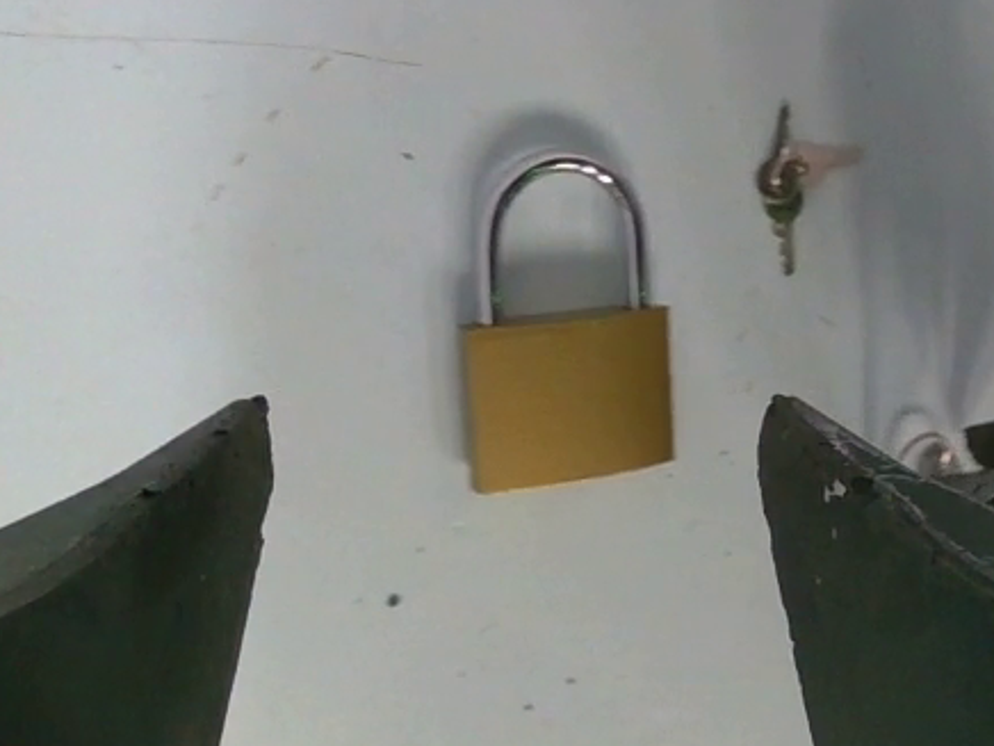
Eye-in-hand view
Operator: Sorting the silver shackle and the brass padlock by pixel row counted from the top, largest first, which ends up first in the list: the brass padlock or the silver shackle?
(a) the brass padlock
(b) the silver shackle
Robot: (a)
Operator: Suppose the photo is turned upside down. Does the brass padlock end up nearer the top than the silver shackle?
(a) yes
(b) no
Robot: (a)
